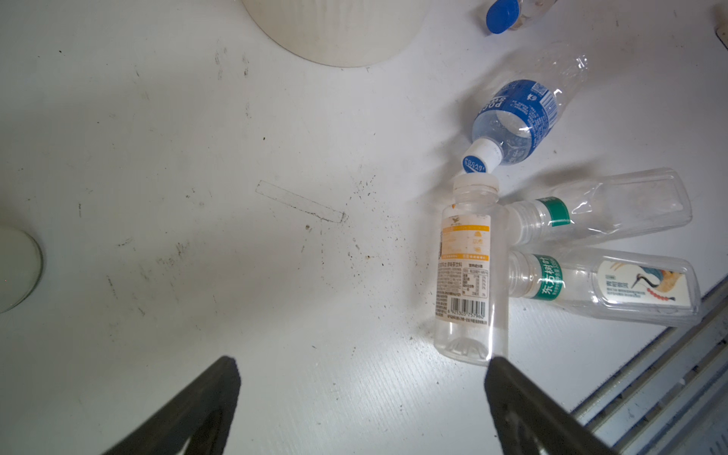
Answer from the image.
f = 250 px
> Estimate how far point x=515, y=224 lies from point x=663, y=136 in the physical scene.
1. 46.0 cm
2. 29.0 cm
2
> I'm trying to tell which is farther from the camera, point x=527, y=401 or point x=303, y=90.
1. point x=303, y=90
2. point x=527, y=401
1
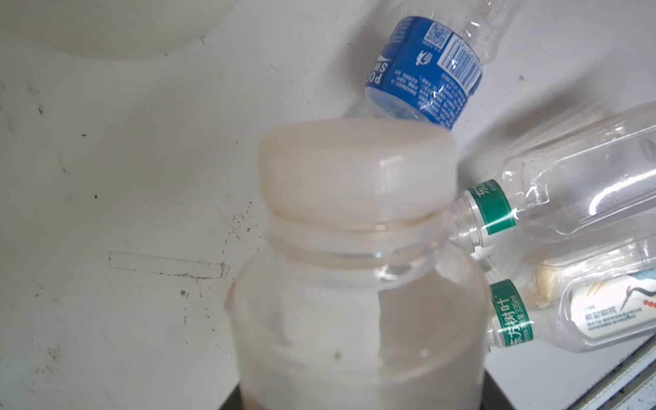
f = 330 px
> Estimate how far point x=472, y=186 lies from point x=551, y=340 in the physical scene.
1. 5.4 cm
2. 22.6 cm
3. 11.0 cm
3
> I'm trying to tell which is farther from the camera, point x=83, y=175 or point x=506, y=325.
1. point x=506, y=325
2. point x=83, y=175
2
